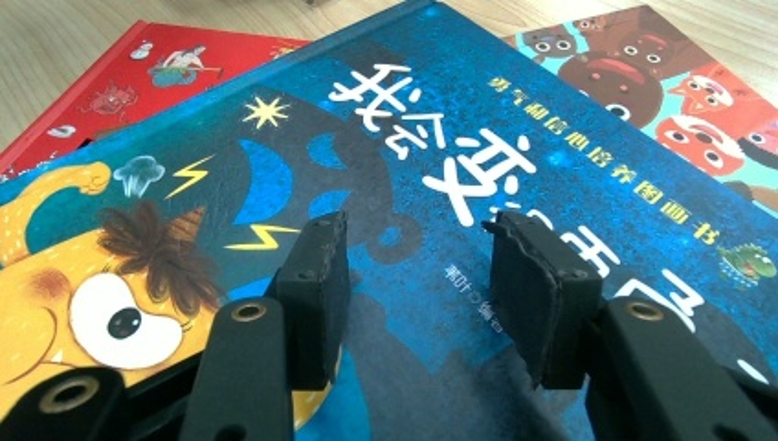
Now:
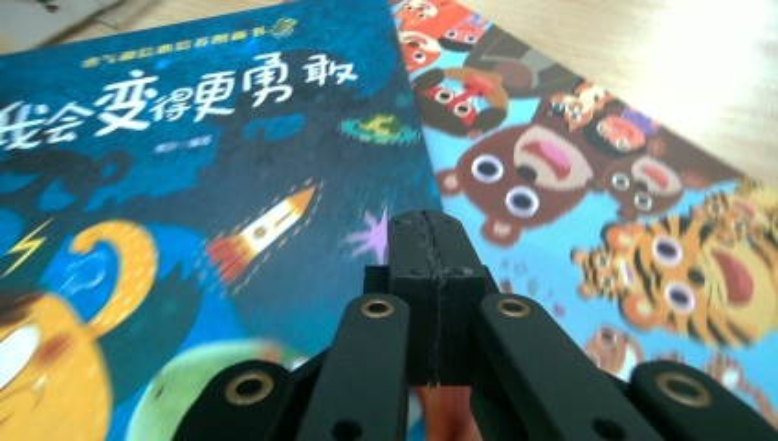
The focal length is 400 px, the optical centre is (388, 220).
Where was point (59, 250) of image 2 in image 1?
hidden
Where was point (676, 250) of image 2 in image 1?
out of view
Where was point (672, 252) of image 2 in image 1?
out of view
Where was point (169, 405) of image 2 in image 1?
out of view
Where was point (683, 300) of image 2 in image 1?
out of view
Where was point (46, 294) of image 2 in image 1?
hidden
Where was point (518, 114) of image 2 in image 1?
out of view
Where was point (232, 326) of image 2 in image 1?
out of view
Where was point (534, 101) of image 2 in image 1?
out of view
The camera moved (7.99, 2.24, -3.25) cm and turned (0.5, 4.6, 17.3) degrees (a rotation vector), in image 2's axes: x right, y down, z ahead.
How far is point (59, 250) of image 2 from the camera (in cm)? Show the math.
Same point in image 1: hidden, so can't triangulate
Depth by eye ≈ 13.7 cm
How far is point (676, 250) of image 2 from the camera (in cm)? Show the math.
Same point in image 1: out of view, so can't triangulate
Depth by eye ≈ 12.5 cm
